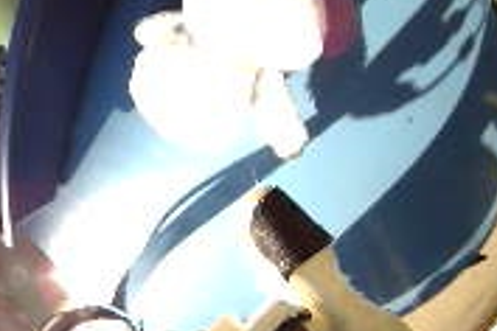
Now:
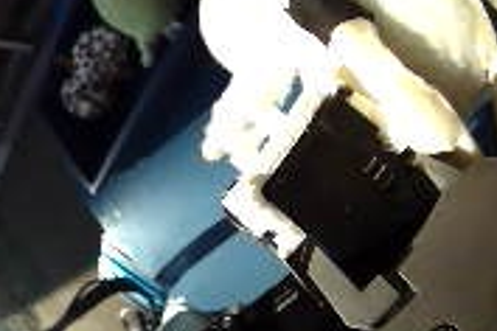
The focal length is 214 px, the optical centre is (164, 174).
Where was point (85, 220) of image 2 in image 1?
hidden
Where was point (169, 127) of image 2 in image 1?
[76, 145]
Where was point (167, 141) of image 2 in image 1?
[78, 162]
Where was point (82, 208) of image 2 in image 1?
hidden
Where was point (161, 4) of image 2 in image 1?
out of view
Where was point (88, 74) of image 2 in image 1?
out of view
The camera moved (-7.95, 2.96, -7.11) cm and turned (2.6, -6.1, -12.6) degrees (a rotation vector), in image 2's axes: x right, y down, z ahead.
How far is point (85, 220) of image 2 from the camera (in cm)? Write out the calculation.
Same point in image 1: hidden, so can't triangulate
Depth by eye ≈ 178.1 cm
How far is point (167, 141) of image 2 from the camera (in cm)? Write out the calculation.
Same point in image 1: (78, 162)
Lens distortion: small
With the camera's turn undone = (78, 162) rotated by (-2.6, 6.1, 12.6) degrees = (107, 157)
Shift in x = 107 - 167 = -60 px
Pixels from centre = 107 - 164 = -57 px
Depth = (focal length * move right - pixels from centre * move ahead) / shift = (214 * (-7.95) - (-57) * (-7.11)) / (-60) = (-1701.3 - 405.27) / (-60) = -2106.57 / (-60) = 35.1 cm
